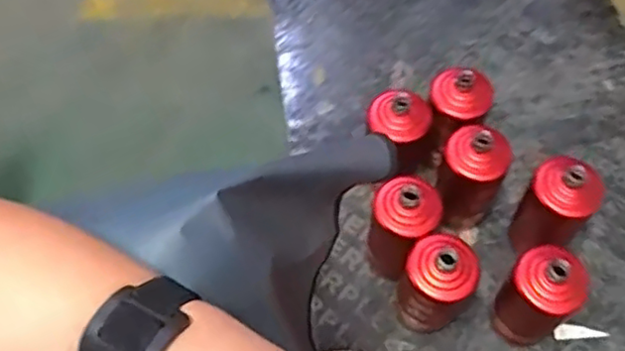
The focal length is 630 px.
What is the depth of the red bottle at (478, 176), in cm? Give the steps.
Opposite edges: (491, 127), (445, 225)
Actual size: about 14.5 cm
Size in the image = sqrt((491 - 445)^2 + (225 - 127)^2) = 108 px
Depth = focal length * actual size / size in the image = 630 * 14.5 / 108 = 84.6 cm
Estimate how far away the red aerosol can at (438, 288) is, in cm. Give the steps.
Opposite edges: (437, 232), (437, 330)
Actual size: about 12.1 cm
Size in the image = 330 - 232 = 98 px
Depth = focal length * actual size / size in the image = 630 * 12.1 / 98 = 77.8 cm
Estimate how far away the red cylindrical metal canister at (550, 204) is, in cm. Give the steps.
Opposite edges: (566, 155), (519, 254)
Actual size: about 14.2 cm
Size in the image = sqrt((566 - 519)^2 + (254 - 155)^2) = 110 px
Depth = focal length * actual size / size in the image = 630 * 14.2 / 110 = 81.3 cm
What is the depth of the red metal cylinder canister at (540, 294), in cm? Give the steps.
Opposite edges: (574, 254), (503, 337)
Actual size: about 13.2 cm
Size in the image = sqrt((574 - 503)^2 + (337 - 254)^2) = 109 px
Depth = focal length * actual size / size in the image = 630 * 13.2 / 109 = 76.3 cm
